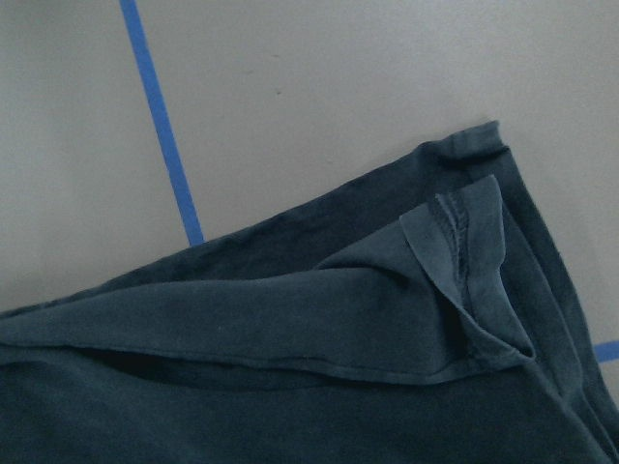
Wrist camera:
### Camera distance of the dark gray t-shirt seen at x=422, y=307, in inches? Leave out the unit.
8.2

